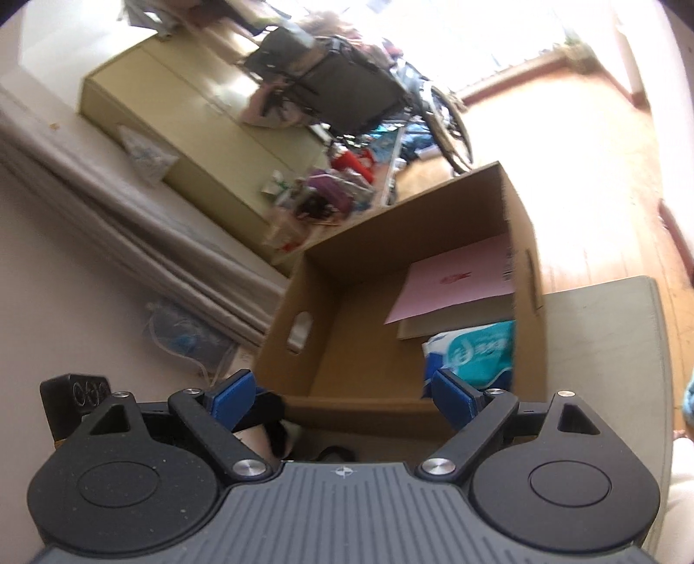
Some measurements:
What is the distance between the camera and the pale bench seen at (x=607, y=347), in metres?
The depth is 0.225 metres.
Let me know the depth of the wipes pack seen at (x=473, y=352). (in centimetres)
Estimated at 27.6 centimetres.
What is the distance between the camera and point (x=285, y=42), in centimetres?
Somewhere near 92.0 centimetres.
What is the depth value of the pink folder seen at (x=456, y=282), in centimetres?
About 38.3 centimetres.
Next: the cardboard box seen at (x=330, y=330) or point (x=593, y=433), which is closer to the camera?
Looks like point (x=593, y=433).
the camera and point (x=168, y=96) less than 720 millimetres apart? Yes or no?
No
